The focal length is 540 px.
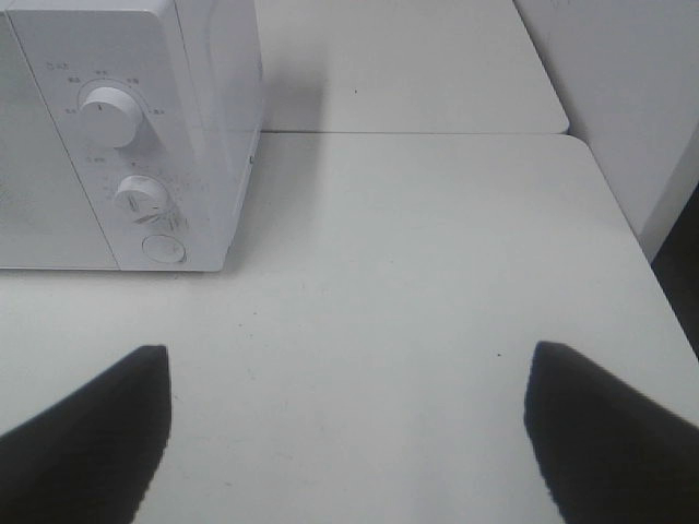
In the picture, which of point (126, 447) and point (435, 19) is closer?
point (126, 447)

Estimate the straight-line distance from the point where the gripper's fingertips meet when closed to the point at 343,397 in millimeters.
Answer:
314

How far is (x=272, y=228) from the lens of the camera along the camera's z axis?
21.65 inches

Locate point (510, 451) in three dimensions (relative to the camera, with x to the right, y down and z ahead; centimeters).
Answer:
(11.5, 15.1, 39.3)

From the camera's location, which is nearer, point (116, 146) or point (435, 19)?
point (116, 146)

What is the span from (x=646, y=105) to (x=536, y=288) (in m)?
0.215

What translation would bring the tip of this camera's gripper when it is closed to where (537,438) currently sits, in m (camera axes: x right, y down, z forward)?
(0.039, 0.010, -0.005)

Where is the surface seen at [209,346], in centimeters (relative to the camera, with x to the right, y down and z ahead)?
(-11.6, 8.8, 45.3)

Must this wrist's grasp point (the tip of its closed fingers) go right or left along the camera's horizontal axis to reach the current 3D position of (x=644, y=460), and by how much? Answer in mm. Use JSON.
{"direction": "right", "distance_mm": 42}

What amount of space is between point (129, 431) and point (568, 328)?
1.435 feet

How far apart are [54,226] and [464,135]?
45.4cm

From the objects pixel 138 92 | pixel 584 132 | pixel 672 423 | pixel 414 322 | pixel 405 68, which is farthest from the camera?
pixel 405 68

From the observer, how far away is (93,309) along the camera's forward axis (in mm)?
481

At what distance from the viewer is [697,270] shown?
0.566 metres

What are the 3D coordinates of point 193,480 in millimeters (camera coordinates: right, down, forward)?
(-107, 165, 378)

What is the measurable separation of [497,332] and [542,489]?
12.9 centimetres

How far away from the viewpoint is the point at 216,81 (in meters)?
0.449

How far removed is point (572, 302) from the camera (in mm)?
488

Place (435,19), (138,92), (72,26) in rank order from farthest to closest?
(435,19), (138,92), (72,26)

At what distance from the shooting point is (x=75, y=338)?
459 mm

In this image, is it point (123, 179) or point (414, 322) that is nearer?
point (123, 179)

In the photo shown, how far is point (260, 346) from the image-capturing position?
0.452 m

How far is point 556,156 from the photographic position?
0.638m

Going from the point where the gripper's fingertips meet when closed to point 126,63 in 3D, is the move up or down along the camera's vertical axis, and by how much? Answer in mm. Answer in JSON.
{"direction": "up", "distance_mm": 143}

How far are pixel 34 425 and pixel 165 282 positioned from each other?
0.435m

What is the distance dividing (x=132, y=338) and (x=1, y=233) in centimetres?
14.1

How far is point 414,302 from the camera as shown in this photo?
48.6 centimetres
